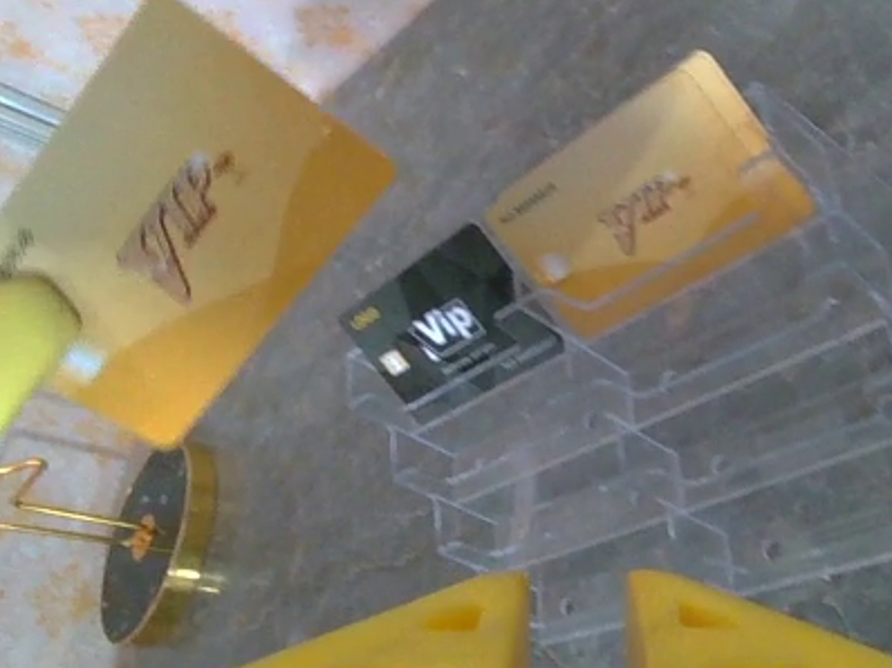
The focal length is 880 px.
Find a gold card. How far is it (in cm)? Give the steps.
Pixel: (193, 189)
Opposite edges: (50, 143), (279, 315)
Apparent size = sqrt((279 - 50)^2 + (315 - 143)^2) = 286 px
Actual size: about 5.3 cm
Depth = focal length * actual size / apparent size = 880 * 5.3 / 286 = 16.3 cm
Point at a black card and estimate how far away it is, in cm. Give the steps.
Pixel: (438, 335)
Opposite edges: (408, 270), (492, 388)
Apparent size = sqrt((492 - 408)^2 + (388 - 270)^2) = 145 px
Actual size: about 5.3 cm
Depth = focal length * actual size / apparent size = 880 * 5.3 / 145 = 32.2 cm
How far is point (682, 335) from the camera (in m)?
0.299
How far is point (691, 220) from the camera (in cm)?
25.5
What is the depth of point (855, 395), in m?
0.289
